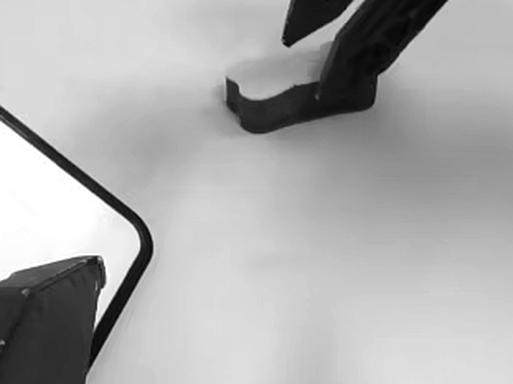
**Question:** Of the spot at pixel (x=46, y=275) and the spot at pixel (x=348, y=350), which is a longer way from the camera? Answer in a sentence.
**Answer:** That would be the spot at pixel (x=348, y=350).

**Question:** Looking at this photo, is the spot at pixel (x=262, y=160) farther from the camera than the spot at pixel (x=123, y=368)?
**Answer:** Yes.

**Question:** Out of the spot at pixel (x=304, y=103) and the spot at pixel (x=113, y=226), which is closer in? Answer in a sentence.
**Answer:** The nearer one is the spot at pixel (x=113, y=226).

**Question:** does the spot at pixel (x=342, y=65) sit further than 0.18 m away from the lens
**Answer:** Yes.

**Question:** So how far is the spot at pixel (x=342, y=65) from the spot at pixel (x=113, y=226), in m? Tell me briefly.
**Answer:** Somewhere around 0.141 m.

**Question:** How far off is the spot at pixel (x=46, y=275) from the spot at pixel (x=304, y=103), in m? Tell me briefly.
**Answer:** Around 0.256 m.

